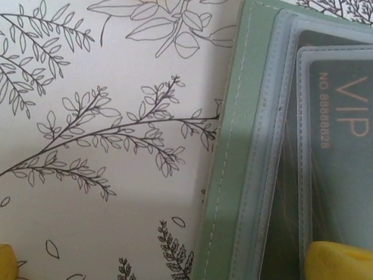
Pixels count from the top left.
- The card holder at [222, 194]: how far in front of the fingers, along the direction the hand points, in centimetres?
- about 1.1 centimetres
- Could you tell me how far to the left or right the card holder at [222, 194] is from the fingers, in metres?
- 0.020 metres to the right
